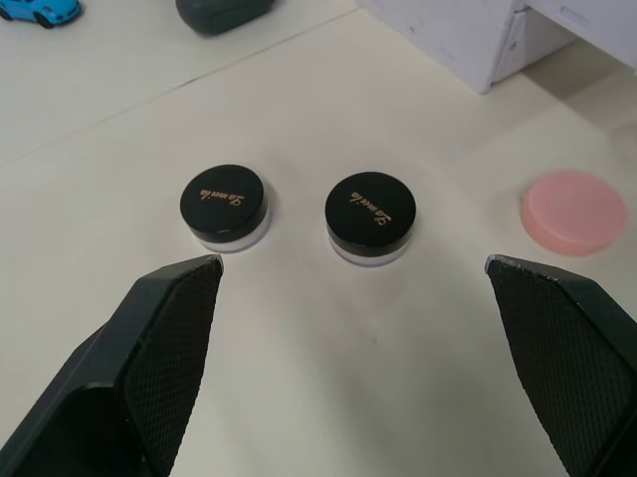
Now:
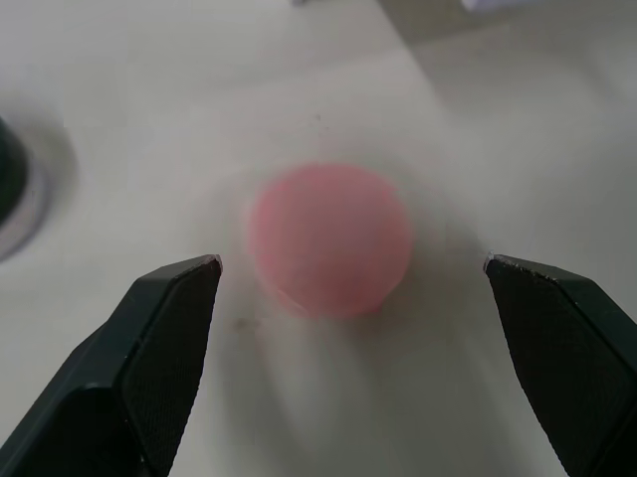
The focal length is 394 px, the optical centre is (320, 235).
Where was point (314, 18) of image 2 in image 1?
[494, 90]
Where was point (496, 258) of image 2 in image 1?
on the gripper
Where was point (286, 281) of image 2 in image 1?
[560, 229]
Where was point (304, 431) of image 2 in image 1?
hidden
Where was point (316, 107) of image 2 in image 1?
[522, 139]
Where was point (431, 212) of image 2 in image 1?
[623, 180]
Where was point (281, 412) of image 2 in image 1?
hidden
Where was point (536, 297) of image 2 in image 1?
on the gripper
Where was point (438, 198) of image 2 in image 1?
[623, 172]
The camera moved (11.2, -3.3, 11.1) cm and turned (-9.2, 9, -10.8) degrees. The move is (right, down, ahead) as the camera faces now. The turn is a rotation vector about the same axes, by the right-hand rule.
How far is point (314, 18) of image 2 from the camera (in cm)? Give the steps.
Same point in image 1: (494, 90)
Lens distortion: small
Corrected for the turn = (494, 90) rotated by (9.2, -9, 10.8) degrees = (463, 56)
Parallax in x = 463 − 314 = 149 px
Pixels from centre = 463 − 320 = 143 px
Depth = (focal length × move right − pixels from centre × move ahead) / parallax = (394 × 11.2 − 143 × 11.1) / 149 = (4412.8 − 1587.3) / 149 = 2825.5 / 149 = 19.0 cm
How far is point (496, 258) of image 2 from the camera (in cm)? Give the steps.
Same point in image 1: it moves with the camera, so can't triangulate
Estimated depth ≈ 9.7 cm
